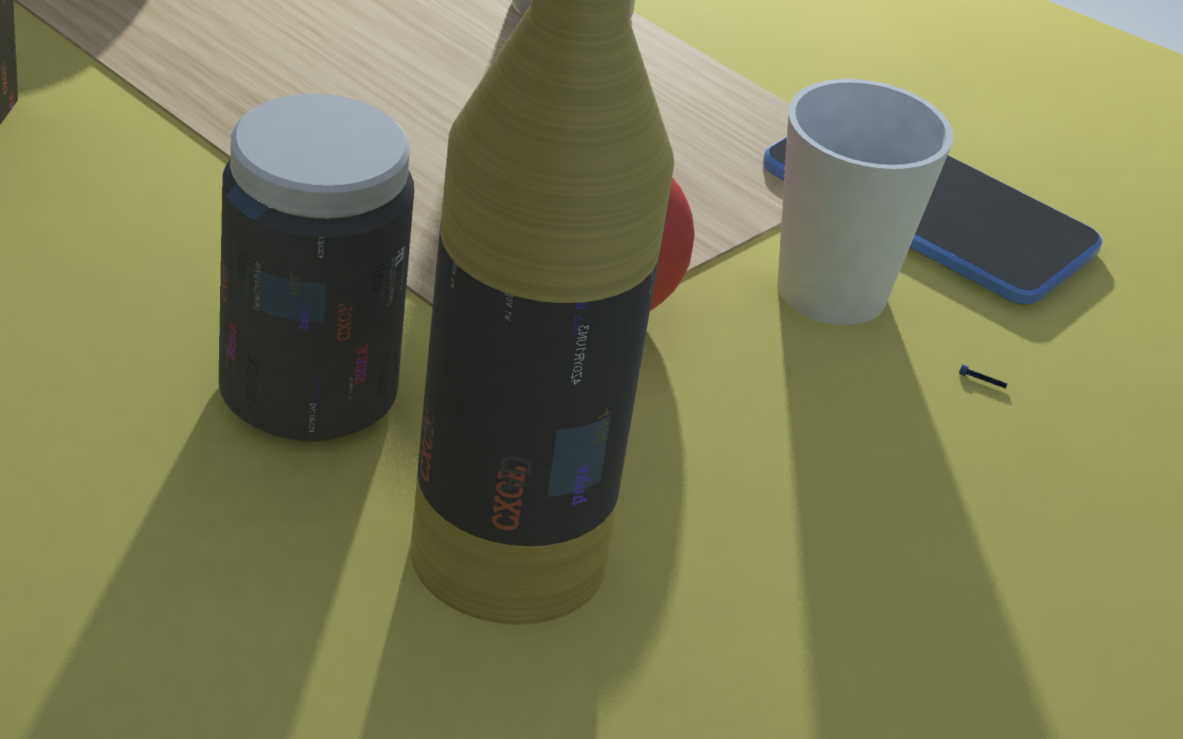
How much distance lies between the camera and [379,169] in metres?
0.825

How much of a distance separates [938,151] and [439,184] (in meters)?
0.237

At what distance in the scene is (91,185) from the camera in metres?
1.012

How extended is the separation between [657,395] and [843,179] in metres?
0.121

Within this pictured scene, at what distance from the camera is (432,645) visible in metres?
0.809

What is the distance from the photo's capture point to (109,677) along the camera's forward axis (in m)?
0.777

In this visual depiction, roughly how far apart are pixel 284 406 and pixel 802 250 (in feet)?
0.815

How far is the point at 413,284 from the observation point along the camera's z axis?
38.50 inches

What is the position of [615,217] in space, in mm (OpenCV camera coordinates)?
(8, -49, 714)

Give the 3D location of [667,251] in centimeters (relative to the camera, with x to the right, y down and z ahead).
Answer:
(3.2, -5.0, 93.6)

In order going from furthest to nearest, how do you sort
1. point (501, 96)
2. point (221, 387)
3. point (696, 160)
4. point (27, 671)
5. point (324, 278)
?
point (696, 160), point (221, 387), point (324, 278), point (27, 671), point (501, 96)

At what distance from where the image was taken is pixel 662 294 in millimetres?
949

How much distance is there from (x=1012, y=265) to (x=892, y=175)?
12.4 centimetres

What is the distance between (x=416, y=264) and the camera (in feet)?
3.247

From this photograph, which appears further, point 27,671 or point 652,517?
point 652,517

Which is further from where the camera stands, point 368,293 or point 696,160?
point 696,160

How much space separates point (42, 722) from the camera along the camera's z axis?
2.485 ft
